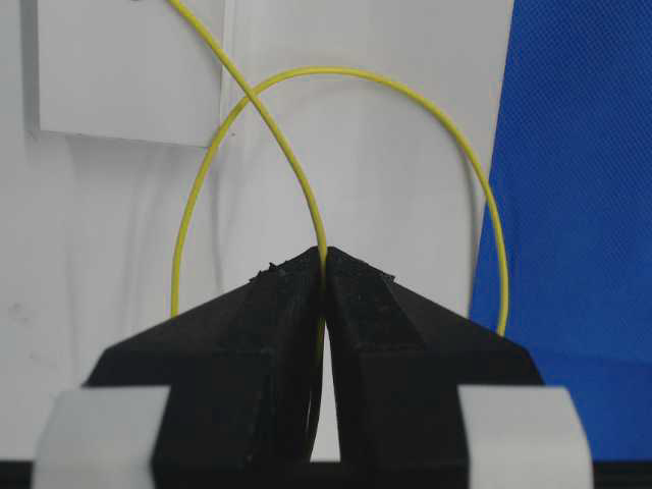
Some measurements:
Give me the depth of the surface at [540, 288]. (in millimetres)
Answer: 239 millimetres.
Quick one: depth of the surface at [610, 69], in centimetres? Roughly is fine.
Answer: 22 centimetres.
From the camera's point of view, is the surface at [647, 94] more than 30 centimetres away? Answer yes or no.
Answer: No.
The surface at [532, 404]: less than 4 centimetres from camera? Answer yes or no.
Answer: No.
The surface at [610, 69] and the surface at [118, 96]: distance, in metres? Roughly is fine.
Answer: 0.16 metres.
